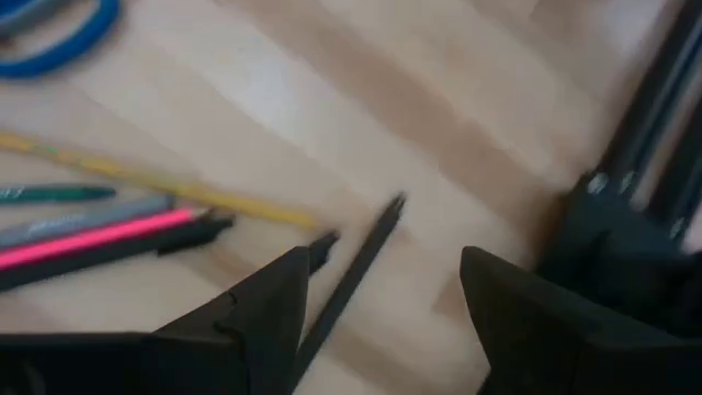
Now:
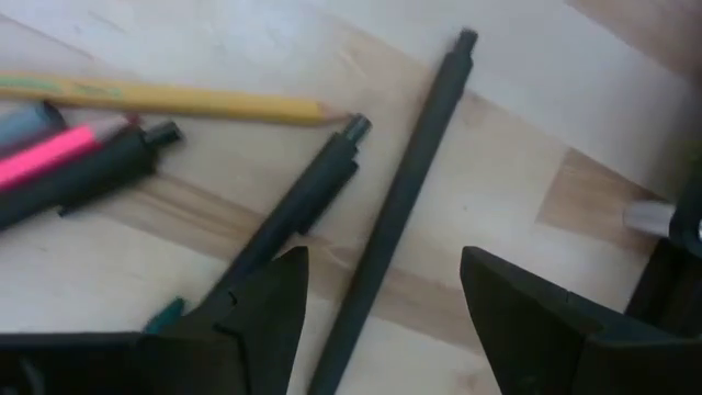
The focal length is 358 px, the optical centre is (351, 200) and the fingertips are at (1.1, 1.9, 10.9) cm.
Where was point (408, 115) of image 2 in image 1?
[361, 237]
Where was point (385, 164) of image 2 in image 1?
[342, 264]
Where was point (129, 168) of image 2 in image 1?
[202, 236]
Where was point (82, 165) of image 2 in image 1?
[179, 231]
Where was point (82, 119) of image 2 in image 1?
[183, 205]
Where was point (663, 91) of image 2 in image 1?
[507, 237]
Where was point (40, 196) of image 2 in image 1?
[149, 244]
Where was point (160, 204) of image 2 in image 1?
[213, 260]
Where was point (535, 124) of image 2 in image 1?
[435, 251]
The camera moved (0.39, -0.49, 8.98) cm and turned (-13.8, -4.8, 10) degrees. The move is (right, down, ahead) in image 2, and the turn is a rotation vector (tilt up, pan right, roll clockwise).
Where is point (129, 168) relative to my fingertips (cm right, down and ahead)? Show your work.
Same point in image 1: (202, 236)
Lens distortion: small
With the camera's turn undone = (202, 236) rotated by (13.8, 4.8, -10) degrees = (237, 172)
Disparity in x = 237 - 129 = 108 px
Pixels from centre = 237 - 351 = -114 px
Depth = (focal length * move right - pixels from centre * move ahead) / disparity = (358 * 0.39 - (-114) * 8.98) / 108 = (139.62 - (-1023.72)) / 108 = 1163.34 / 108 = 10.8 cm
Right of the camera = (x - centre x) * depth / focal length = (129 - 351) * 10.8 / 358 = -6.7 cm
Down from the camera = (y - centre y) * depth / focal length = (168 - 200) * 10.8 / 358 = -1.0 cm
From the fingertips = (right, down, depth) - fingertips = (-6.7, -1.0, 10.8) - (1.1, 1.9, 10.9) = (-7.8, -2.9, -0.1) cm
Between the fingers? no
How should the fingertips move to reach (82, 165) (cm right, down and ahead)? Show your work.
Same point in image 1: (179, 231)
Lens distortion: small
With the camera's turn undone = (179, 231) rotated by (13.8, 4.8, -10) degrees = (215, 171)
Disparity in x = 215 - 82 = 133 px
Pixels from centre = 215 - 351 = -136 px
Depth = (focal length * move right - pixels from centre * move ahead) / disparity = (358 * 0.39 - (-136) * 8.98) / 133 = (139.62 - (-1221.28)) / 133 = 1360.9 / 133 = 10.2 cm
Right of the camera = (x - centre x) * depth / focal length = (82 - 351) * 10.2 / 358 = -7.7 cm
Down from the camera = (y - centre y) * depth / focal length = (165 - 200) * 10.2 / 358 = -1.0 cm
From the fingertips = (right, down, depth) - fingertips = (-7.7, -1.0, 10.2) - (1.1, 1.9, 10.9) = (-8.8, -2.9, -0.7) cm
Between the fingers? no
